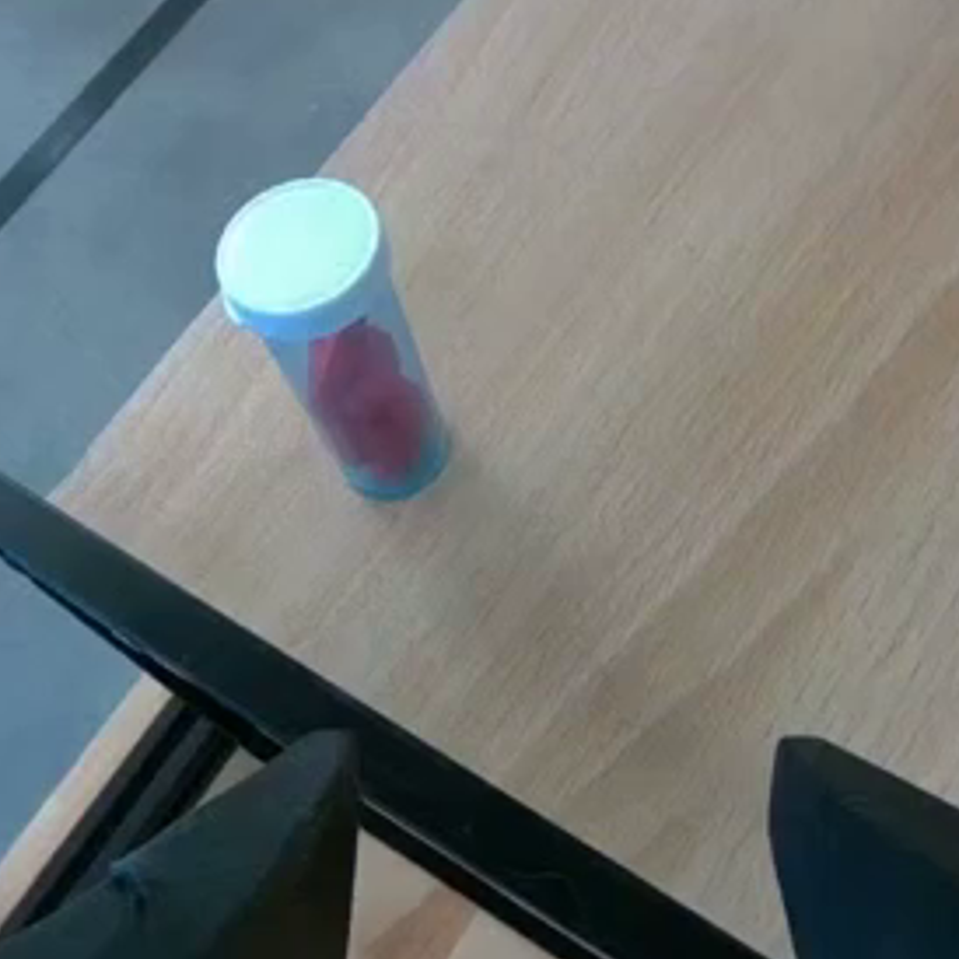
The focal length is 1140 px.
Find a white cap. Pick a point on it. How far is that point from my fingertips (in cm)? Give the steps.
Where the fingertips would meet: at (589, 792), depth ≈ 11.0 cm
White cap: at (302, 264), depth ≈ 16.9 cm
Forward = object depth − fingertip depth = 16.9 − 11.0 = 5.9 cm
Right of the fingertips ≈ -3.7 cm
Down from the fingertips ≈ -6.8 cm
Straight-line distance = √(forward² + right² + down²) = √(5.9² + (-3.7)² + (-6.8)²) = 9.7 cm
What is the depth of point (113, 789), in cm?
35.4
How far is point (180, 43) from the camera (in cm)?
176.1
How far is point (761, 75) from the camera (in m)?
0.247
